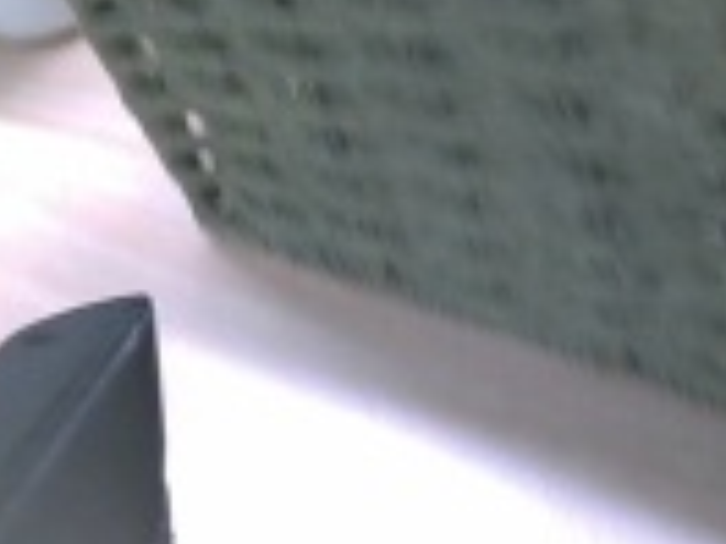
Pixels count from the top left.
Q1. In three-dimensional space, how far apart are point (508, 85) and point (239, 414)? (in centimeters) Answer in a sentence.
A1. It's about 10.0 centimeters.

Q2. Are the camera and point (222, 398) more than 62 centimeters apart? (yes/no)
A2. No

Q3. Which one is farther, camera-wise: point (118, 403) or point (272, 46)? Answer in a sentence.
A3. It's point (272, 46).

Q4. Estimate depth: point (239, 414). (in centimeters) Answer in a sentence.
A4. I'd estimate 24.7 centimeters.

Q5. Range to point (547, 348)? (in centimeters) Tell me briefly.
A5. Around 22.7 centimeters.

Q6. How much distance separates the camera from point (508, 85)? (in centimeters) Answer in a sentence.
A6. That's 17.9 centimeters.

Q7. Guess how far point (382, 189) is from the lens. (in centimeters) Tell me briefly.
A7. Approximately 22.4 centimeters.

